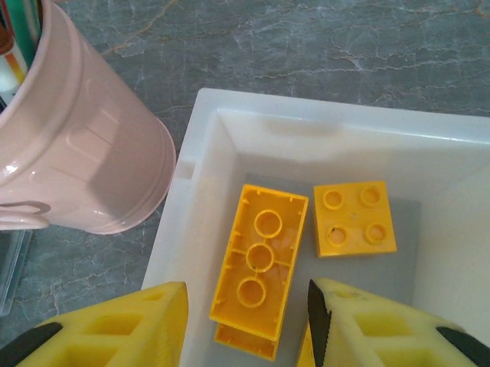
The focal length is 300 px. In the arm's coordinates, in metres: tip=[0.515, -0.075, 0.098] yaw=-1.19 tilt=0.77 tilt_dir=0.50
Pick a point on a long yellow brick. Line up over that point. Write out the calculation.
Long yellow brick: pixel (260, 264)
Spot straight below the gripper: (257, 291)
Offset right in the picture ≈ 0.002 m
Offset up in the picture ≈ 0.012 m
Picture right, in the arm's axes = (cos(yaw), sin(yaw)) = (cos(-1.19), sin(-1.19)) = (0.372, -0.928)
Picture up, in the arm's axes = (-sin(yaw), cos(yaw)) = (0.928, 0.372)
Move = offset right × picture right + offset up × picture up = 0.002 × (0.372, -0.928) + 0.012 × (0.928, 0.372) = (0.012, 0.003) m
Target = tip + move = (0.515, -0.075) + (0.012, 0.003) = (0.527, -0.072) m
Distance to move = √(0.012² + 0.003²) = 0.012 m
Lined up to begin with (within 0.02 m)? 0.012 < 0.02, so yes
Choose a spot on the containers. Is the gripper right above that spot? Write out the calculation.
Containers: pixel (306, 123)
Spot straight below the gripper: (257, 291)
Offset right in the picture ≈ 0.023 m
Offset up in the picture ≈ 0.060 m
Picture right, in the arm's axes = (cos(yaw), sin(yaw)) = (cos(-1.19), sin(-1.19)) = (0.372, -0.928)
Picture up, in the arm's axes = (-sin(yaw), cos(yaw)) = (0.928, 0.372)
Move = offset right × picture right + offset up × picture up = 0.023 × (0.372, -0.928) + 0.060 × (0.928, 0.372) = (0.064, 0.001) m
Target = tip + move = (0.515, -0.075) + (0.064, 0.001) = (0.579, -0.074) m
Distance to move = √(0.064² + 0.001²) = 0.064 m
Lined up (within 0.02 m)? 0.064 ≥ 0.02, so no
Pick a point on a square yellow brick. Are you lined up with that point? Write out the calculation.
Square yellow brick: pixel (354, 218)
Spot straight below the gripper: (257, 291)
Offset right in the picture ≈ 0.043 m
Offset up in the picture ≈ 0.030 m
Picture right, in the arm's axes = (cos(yaw), sin(yaw)) = (cos(-1.19), sin(-1.19)) = (0.372, -0.928)
Picture up, in the arm's axes = (-sin(yaw), cos(yaw)) = (0.928, 0.372)
Move = offset right × picture right + offset up × picture up = 0.043 × (0.372, -0.928) + 0.030 × (0.928, 0.372) = (0.044, -0.029) m
Target = tip + move = (0.515, -0.075) + (0.044, -0.029) = (0.559, -0.104) m
Distance to move = √(0.044² + (-0.029)²) = 0.053 m
Lined up (within 0.02 m)? 0.053 ≥ 0.02, so no
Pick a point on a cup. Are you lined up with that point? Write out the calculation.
Cup: pixel (85, 146)
Spot straight below the gripper: (257, 291)
Offset right in the picture ≈ -0.064 m
Offset up in the picture ≈ 0.057 m
Picture right, in the arm's axes = (cos(yaw), sin(yaw)) = (cos(-1.19), sin(-1.19)) = (0.372, -0.928)
Picture up, in the arm's axes = (-sin(yaw), cos(yaw)) = (0.928, 0.372)
Move = offset right × picture right + offset up × picture up = -0.064 × (0.372, -0.928) + 0.057 × (0.928, 0.372) = (0.029, 0.081) m
Target = tip + move = (0.515, -0.075) + (0.029, 0.081) = (0.544, 0.006) m
Distance to move = √(0.029² + 0.081²) = 0.086 m
Lined up (within 0.02 m)? 0.086 ≥ 0.02, so no
